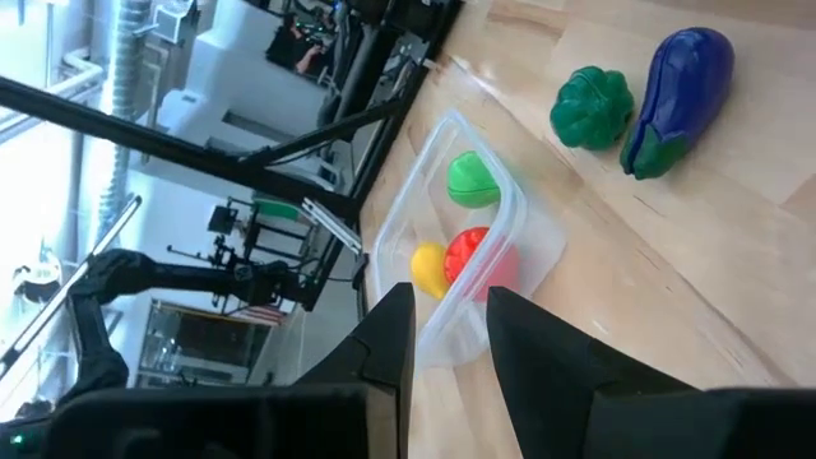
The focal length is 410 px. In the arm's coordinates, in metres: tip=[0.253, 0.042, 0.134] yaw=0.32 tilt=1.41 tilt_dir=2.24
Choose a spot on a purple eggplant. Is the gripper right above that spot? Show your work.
Purple eggplant: pixel (692, 63)
Spot straight below the gripper: (783, 412)
Gap right in the image ≈ 0.071 m (measured in the arm's xy plane; from this camera angle, the point appears left of the landing spot)
Gap up in the image ≈ 0.128 m
Image right, in the arm's axes = (cos(yaw), sin(yaw)) = (cos(0.32), sin(0.32)) = (0.949, 0.315)
Image up, in the arm's axes = (-sin(yaw), cos(yaw)) = (-0.315, 0.949)
Move = gap right * image right + gap up * image up = 0.071 * (0.949, 0.315) + 0.128 * (-0.315, 0.949) = (0.027, 0.144) m
Target = tip + move = (0.253, 0.042) + (0.027, 0.144) = (0.280, 0.186) m
Length of the move = sqrt(0.027^2 + 0.144^2) = 0.147 m
Lined up (within 0.02 m)? 0.147 >= 0.02, so no
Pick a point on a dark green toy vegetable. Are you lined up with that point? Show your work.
Dark green toy vegetable: pixel (593, 107)
Spot straight below the gripper: (783, 412)
Gap right in the image ≈ 0.025 m (measured in the arm's xy plane; from this camera angle, the point appears left of the landing spot)
Gap up in the image ≈ 0.159 m
Image right, in the arm's axes = (cos(yaw), sin(yaw)) = (cos(0.32), sin(0.32)) = (0.949, 0.315)
Image up, in the arm's axes = (-sin(yaw), cos(yaw)) = (-0.315, 0.949)
Move = gap right * image right + gap up * image up = 0.025 * (0.949, 0.315) + 0.159 * (-0.315, 0.949) = (-0.026, 0.159) m
Target = tip + move = (0.253, 0.042) + (-0.026, 0.159) = (0.227, 0.201) m
Length of the move = sqrt((-0.026)^2 + 0.159^2) = 0.161 m
Lined up (within 0.02 m)? 0.161 >= 0.02, so no
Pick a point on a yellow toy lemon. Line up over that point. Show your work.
Yellow toy lemon: pixel (429, 255)
Spot straight below the gripper: (783, 412)
Gap right in the image ≈ -0.158 m
Gap up in the image ≈ 0.196 m
Image right, in the arm's axes = (cos(yaw), sin(yaw)) = (cos(0.32), sin(0.32)) = (0.949, 0.315)
Image up, in the arm's axes = (-sin(yaw), cos(yaw)) = (-0.315, 0.949)
Move = gap right * image right + gap up * image up = -0.158 * (0.949, 0.315) + 0.196 * (-0.315, 0.949) = (-0.212, 0.136) m
Target = tip + move = (0.253, 0.042) + (-0.212, 0.136) = (0.041, 0.178) m
Length of the move = sqrt((-0.212)^2 + 0.136^2) = 0.252 m
Lined up to begin with (within 0.02 m)? 0.252 >= 0.02, so no
